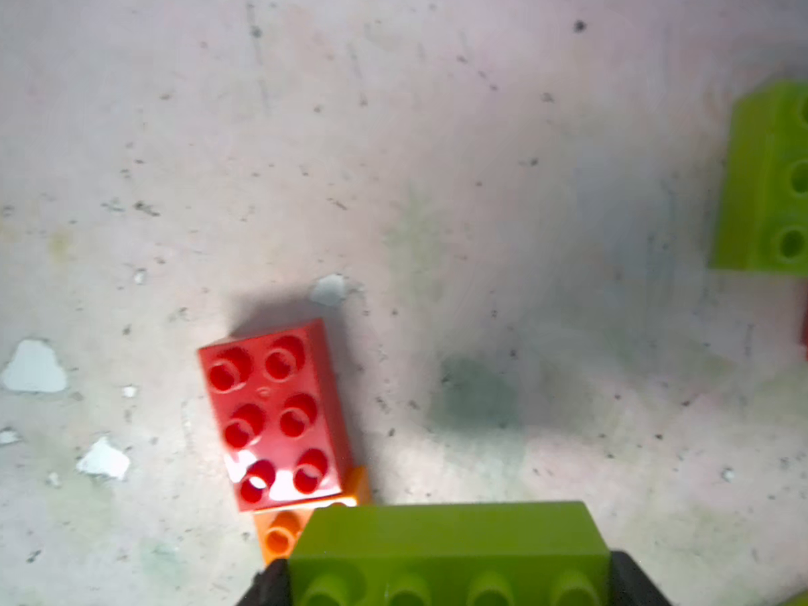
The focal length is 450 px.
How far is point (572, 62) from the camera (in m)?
0.138
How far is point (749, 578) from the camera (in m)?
0.161
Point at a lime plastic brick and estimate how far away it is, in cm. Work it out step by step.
Position in the image: (447, 601)
Endpoints: (294, 603), (606, 603)
Span in pixels = 606 - 294 = 312 px
Physical span: about 5.4 cm
Depth = focal length * physical span / span in pixels = 450 * 5.4 / 312 = 7.8 cm
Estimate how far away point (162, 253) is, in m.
0.146
